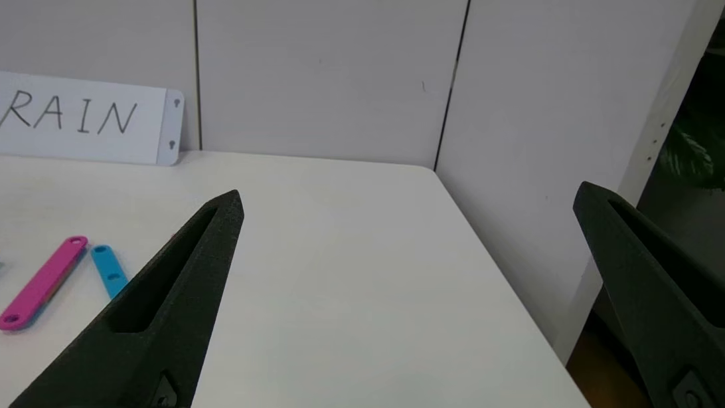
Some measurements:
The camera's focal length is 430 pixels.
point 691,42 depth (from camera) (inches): 13.0
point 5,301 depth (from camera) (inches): 14.3
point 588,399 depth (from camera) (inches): 48.7
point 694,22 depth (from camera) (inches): 12.7
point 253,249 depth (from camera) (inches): 18.6
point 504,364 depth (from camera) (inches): 13.9
